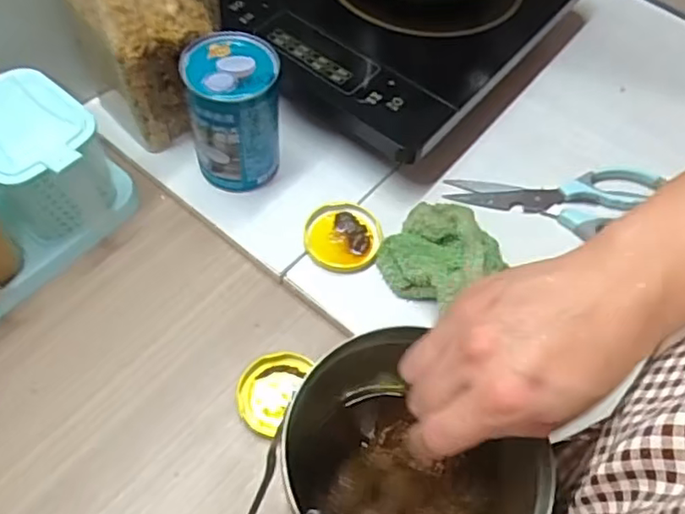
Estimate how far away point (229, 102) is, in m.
0.489
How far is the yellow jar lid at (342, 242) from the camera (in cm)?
53.4
